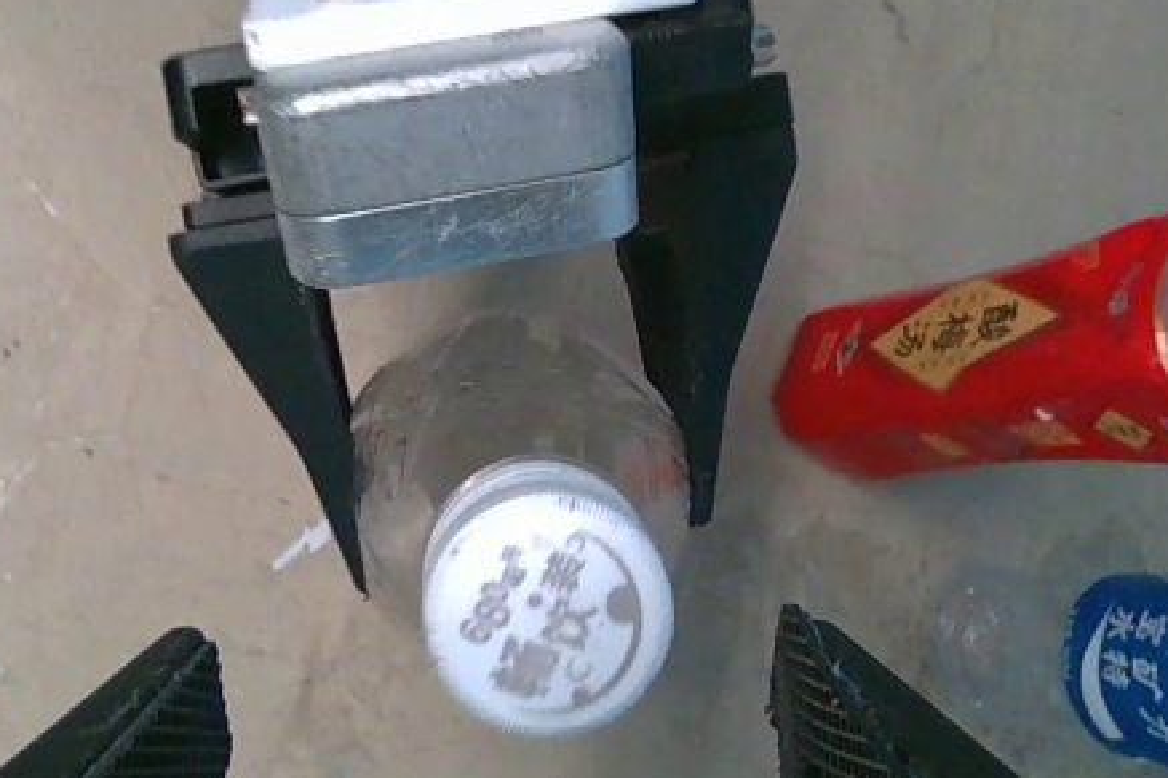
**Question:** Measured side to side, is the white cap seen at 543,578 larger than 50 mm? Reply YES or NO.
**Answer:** NO.

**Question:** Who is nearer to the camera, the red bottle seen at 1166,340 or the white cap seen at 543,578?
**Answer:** The white cap.

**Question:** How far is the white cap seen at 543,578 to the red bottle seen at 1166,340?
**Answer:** Approximately 225 mm.

